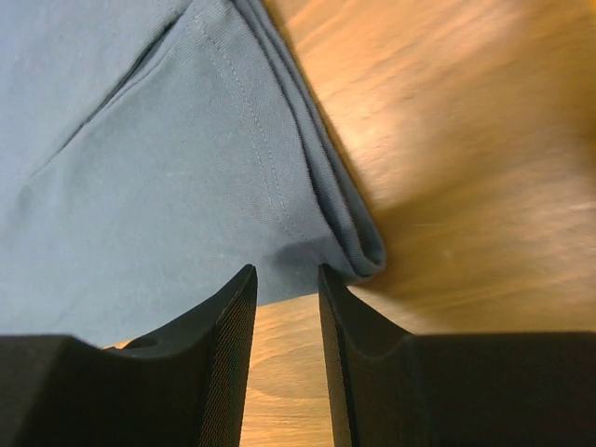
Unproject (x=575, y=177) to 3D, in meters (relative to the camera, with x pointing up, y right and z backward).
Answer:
(0.014, 0.078, -0.104)

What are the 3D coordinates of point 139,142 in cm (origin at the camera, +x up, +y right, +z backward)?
(4.0, -7.7, -17.6)

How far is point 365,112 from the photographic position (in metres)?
0.125

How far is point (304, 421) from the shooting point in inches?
7.45

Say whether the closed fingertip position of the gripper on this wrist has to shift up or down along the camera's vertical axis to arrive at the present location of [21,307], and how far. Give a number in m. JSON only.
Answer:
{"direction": "down", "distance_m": 0.046}

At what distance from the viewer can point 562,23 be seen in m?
0.094

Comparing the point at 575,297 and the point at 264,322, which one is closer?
the point at 575,297

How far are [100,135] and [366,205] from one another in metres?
0.140

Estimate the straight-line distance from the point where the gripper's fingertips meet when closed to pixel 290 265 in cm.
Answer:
0.9

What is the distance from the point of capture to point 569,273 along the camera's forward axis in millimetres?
112

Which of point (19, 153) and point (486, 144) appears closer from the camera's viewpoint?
point (486, 144)

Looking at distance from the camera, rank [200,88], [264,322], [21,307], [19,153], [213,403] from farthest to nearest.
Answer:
1. [21,307]
2. [19,153]
3. [264,322]
4. [200,88]
5. [213,403]

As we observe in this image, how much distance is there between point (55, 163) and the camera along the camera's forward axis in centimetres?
20.9

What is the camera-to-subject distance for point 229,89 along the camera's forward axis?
0.143 meters

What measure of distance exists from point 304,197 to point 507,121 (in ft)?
0.232

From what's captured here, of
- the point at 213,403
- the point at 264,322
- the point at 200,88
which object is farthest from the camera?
the point at 264,322

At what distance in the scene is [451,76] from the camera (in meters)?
0.110

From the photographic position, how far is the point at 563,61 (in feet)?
0.318

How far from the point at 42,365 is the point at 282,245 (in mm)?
122

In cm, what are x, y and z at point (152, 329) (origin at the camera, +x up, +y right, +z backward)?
(-6.2, -8.9, -22.1)

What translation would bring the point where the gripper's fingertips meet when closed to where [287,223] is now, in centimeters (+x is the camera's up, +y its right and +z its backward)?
(2.0, 0.0, 0.0)

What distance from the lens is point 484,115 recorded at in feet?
0.357

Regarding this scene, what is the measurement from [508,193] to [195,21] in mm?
127

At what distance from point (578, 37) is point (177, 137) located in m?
0.144

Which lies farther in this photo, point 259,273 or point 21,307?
point 21,307

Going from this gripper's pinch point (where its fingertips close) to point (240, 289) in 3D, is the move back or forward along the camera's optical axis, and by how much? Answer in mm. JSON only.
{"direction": "back", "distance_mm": 33}

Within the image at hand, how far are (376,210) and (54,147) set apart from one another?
185 millimetres
